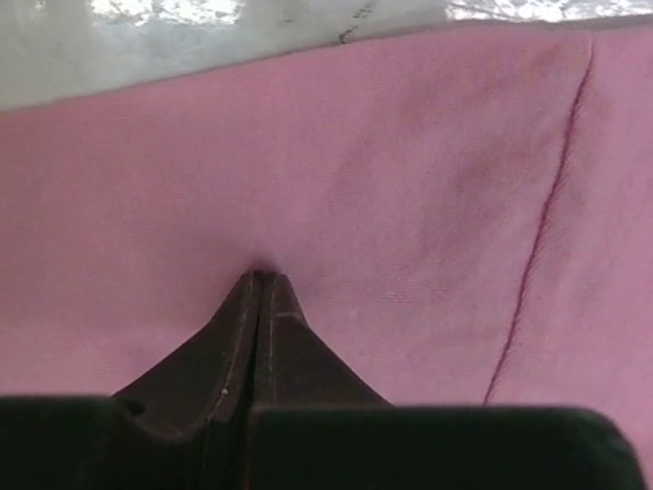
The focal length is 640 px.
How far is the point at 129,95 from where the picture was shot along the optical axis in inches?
5.23

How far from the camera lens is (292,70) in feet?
0.43

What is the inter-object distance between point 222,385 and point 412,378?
8.5cm

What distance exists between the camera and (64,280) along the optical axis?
149 millimetres

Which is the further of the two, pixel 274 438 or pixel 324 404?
pixel 324 404

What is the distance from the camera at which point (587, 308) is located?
0.15 metres

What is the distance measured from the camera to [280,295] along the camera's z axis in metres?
0.13

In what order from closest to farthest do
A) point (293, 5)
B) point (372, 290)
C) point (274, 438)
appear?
1. point (274, 438)
2. point (293, 5)
3. point (372, 290)

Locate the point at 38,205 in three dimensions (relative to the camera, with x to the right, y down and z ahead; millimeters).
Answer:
(-66, -9, 141)

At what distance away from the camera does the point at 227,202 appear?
14.2 cm

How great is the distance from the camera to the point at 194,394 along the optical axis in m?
0.08

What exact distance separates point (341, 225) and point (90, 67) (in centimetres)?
6.4

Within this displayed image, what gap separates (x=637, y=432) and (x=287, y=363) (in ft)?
0.38

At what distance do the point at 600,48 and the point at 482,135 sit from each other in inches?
1.15

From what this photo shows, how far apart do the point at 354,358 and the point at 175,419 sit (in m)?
0.09

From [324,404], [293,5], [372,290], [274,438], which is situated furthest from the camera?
[372,290]

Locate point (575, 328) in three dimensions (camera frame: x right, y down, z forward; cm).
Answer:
(5.9, 2.0, 15.6)

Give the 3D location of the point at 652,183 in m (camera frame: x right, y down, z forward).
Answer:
(0.071, -0.014, 0.143)

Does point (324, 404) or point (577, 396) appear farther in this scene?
point (577, 396)

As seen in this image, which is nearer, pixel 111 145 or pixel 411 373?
pixel 111 145

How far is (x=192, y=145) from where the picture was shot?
5.41 inches

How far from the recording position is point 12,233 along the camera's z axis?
5.66 inches
